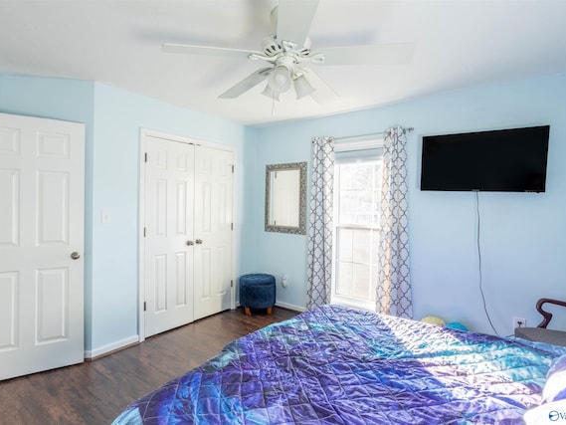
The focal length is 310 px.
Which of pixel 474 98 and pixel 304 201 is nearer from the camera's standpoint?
pixel 474 98

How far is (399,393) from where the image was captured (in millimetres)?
1244

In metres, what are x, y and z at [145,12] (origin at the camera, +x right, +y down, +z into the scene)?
(-0.77, -1.12, 1.71)

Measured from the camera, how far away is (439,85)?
9.07ft

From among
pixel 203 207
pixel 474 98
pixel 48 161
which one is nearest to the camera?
pixel 48 161

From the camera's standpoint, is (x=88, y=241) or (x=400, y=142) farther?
(x=400, y=142)

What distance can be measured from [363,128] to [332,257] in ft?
5.03

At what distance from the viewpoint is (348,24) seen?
5.98ft

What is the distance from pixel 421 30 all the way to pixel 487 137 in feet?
4.23

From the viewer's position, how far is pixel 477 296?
2.88 meters

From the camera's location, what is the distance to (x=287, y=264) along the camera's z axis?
408cm

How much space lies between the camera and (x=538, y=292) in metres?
2.63

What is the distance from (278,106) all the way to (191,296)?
2.36 meters

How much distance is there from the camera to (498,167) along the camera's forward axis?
8.71ft

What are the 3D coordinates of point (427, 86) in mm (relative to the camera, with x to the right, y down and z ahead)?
(1262, -1110, 2783)

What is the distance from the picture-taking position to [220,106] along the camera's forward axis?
3375 millimetres

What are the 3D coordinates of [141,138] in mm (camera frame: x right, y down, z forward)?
(-1398, -727, 3011)

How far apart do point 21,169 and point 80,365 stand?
5.46ft

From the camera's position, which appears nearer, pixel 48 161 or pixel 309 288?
pixel 48 161

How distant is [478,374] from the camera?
141cm

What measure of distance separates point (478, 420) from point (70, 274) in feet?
9.38

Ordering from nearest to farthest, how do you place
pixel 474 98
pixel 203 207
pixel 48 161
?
pixel 48 161, pixel 474 98, pixel 203 207

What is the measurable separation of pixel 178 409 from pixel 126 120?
2.65m
